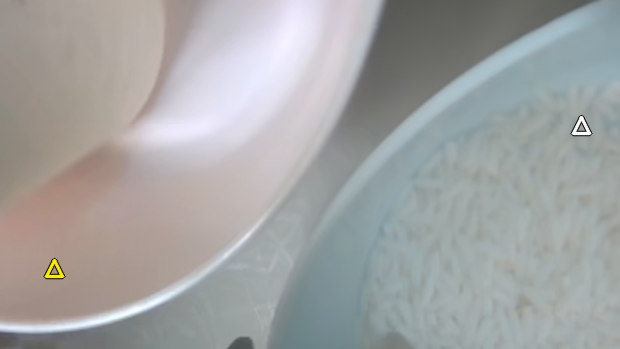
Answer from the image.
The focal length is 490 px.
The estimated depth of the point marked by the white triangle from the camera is 86 millimetres.
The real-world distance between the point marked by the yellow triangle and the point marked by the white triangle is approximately 103 millimetres.
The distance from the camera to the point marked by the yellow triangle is 95 millimetres.
